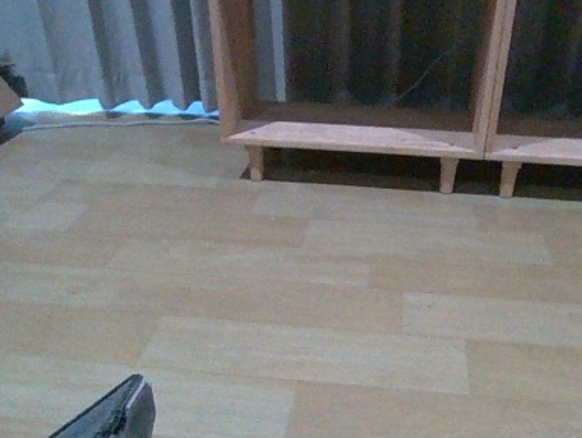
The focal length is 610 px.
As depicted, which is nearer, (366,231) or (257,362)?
(257,362)

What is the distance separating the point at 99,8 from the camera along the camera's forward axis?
176.7cm

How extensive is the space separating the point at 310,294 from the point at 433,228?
350 mm

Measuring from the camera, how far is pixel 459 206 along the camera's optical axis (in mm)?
1339

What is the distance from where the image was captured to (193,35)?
1774 millimetres

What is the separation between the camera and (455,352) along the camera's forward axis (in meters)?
0.89

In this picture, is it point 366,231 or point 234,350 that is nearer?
point 234,350

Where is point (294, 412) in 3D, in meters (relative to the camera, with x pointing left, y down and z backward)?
(-0.004, 0.258, -0.791)

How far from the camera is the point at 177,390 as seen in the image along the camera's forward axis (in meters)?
0.84

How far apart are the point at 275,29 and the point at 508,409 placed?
3.823 ft

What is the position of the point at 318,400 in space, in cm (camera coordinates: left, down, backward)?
(-3.8, 24.8, -81.0)

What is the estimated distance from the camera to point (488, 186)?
143.1 cm

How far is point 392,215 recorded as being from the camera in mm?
1305

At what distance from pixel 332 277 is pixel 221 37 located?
60.2 cm

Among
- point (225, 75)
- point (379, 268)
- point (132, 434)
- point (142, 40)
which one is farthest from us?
point (142, 40)

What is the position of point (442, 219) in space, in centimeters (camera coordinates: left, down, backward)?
(-32.5, 0.2, -128.0)

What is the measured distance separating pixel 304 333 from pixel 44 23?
4.346 ft

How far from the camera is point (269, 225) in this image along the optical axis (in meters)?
1.27

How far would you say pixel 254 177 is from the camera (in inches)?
57.73

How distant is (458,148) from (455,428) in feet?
2.62

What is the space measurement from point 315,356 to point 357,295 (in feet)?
0.58

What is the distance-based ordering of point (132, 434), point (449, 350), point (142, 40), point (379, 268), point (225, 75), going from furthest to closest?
point (142, 40) → point (225, 75) → point (379, 268) → point (449, 350) → point (132, 434)

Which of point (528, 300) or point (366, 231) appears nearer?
point (528, 300)
